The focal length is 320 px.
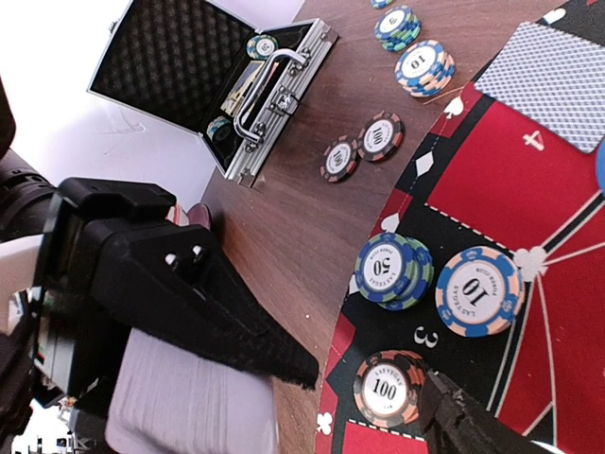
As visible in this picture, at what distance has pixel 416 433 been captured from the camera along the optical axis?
132 millimetres

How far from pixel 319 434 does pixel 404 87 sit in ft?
0.778

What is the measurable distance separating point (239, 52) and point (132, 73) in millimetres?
174

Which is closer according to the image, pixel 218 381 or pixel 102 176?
pixel 218 381

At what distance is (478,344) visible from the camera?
0.415 ft

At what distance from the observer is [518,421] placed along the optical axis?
3.87 inches

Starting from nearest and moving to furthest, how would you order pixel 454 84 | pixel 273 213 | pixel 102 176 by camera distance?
pixel 454 84
pixel 273 213
pixel 102 176

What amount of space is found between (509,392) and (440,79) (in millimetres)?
183

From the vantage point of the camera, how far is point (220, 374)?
0.084 m

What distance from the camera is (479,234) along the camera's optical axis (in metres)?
0.144

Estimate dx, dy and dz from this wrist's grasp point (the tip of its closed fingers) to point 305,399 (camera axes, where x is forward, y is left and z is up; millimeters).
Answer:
(108, 3, -67)

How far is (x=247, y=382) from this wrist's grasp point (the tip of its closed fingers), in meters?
0.021

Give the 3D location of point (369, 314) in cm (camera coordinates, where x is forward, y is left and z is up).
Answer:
(18.1, -3.6, -5.3)

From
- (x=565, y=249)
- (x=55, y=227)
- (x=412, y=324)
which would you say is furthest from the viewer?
(x=412, y=324)

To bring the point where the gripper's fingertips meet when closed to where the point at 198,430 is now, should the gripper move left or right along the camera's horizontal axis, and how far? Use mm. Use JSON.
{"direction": "left", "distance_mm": 27}

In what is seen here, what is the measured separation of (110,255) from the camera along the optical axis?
0.250 ft

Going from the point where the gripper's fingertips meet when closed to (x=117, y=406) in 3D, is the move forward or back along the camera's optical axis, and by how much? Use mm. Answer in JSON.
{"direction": "back", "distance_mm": 36}

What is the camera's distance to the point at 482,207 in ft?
0.479

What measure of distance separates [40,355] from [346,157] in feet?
0.740

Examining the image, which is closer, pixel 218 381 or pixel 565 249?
pixel 218 381

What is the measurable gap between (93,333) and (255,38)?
452 mm

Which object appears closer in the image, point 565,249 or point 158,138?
point 565,249

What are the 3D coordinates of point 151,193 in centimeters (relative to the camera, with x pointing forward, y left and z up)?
(11.8, 6.2, 1.2)

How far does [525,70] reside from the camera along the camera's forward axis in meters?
0.139

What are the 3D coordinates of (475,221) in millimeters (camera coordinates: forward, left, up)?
(147, -85, 1)

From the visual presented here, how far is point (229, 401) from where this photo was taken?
0.075 meters

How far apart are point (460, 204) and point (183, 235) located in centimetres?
13.5
